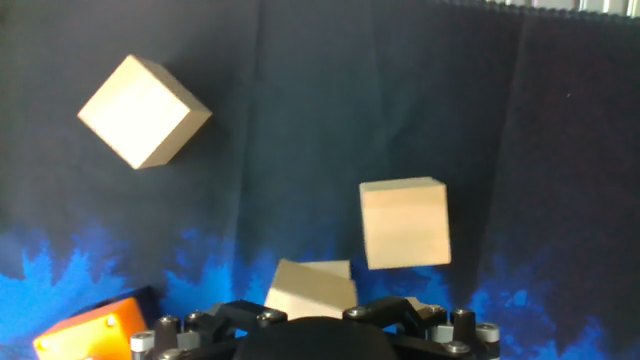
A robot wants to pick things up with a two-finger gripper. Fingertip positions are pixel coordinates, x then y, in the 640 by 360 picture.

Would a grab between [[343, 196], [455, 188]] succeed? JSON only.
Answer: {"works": true}

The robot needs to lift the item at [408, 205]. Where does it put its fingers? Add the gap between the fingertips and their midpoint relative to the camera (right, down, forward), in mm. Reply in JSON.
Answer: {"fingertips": [[349, 224], [453, 216]], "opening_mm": 84, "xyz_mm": [63, 36, 368]}

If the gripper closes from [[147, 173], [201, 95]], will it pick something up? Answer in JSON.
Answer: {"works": true}

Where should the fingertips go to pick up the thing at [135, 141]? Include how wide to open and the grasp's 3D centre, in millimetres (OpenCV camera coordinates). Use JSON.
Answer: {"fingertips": [[106, 77], [190, 153]], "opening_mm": 90, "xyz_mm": [-141, -49, 367]}

